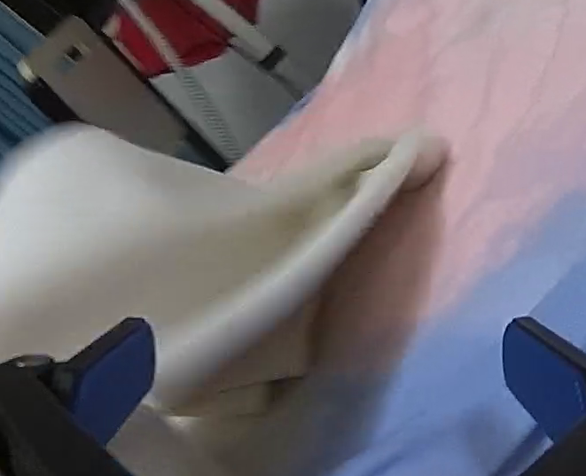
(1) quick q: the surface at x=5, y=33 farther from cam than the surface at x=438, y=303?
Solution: yes
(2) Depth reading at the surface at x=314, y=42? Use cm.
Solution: 176 cm
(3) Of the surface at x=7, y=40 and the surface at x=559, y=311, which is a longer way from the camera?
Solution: the surface at x=7, y=40
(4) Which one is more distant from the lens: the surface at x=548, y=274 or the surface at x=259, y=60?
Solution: the surface at x=259, y=60
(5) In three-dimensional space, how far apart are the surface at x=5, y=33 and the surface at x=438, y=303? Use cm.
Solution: 184 cm
